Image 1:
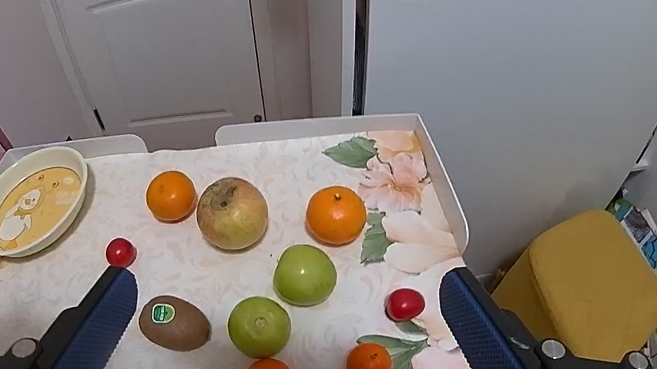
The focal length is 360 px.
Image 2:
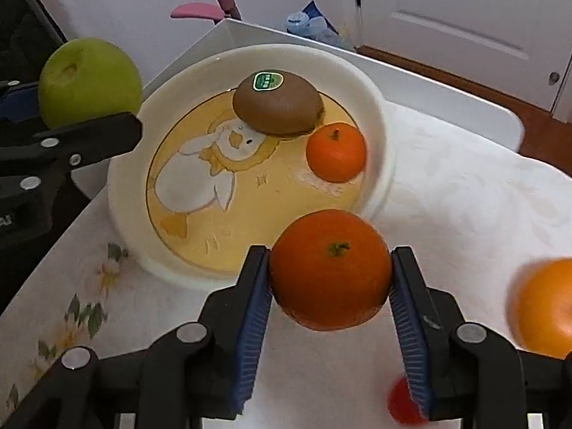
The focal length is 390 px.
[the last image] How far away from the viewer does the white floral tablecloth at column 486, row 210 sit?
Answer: I'd estimate 23.5 centimeters.
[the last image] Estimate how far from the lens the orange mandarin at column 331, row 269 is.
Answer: I'd say 9.8 centimeters.
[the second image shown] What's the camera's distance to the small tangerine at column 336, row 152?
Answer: Maybe 23.9 centimeters.
